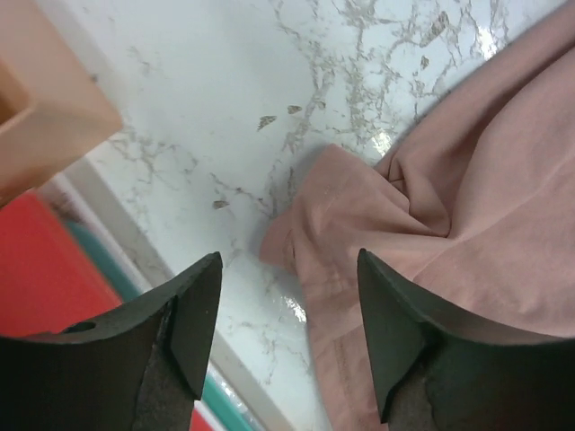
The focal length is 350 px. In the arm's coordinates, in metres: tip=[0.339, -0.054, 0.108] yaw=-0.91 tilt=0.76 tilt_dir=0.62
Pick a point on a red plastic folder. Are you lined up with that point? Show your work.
Red plastic folder: at (52, 289)
Spot straight below the gripper: (286, 234)
Offset right in the picture: about -0.131 m
Offset up in the picture: about -0.026 m
Picture right, in the arm's axes = (cos(yaw), sin(yaw)) = (cos(-0.91), sin(-0.91)) = (0.614, -0.790)
Picture up, in the arm's axes = (-sin(yaw), cos(yaw)) = (0.790, 0.614)
Move = offset right * picture right + offset up * picture up = -0.131 * (0.614, -0.790) + (-0.026) * (0.790, 0.614) = (-0.101, 0.088) m
Target = tip + move = (0.339, -0.054) + (-0.101, 0.088) = (0.238, 0.034) m
Distance to move = sqrt((-0.101)^2 + 0.088^2) = 0.134 m
Lined up (within 0.02 m)? 0.134 >= 0.02, so no
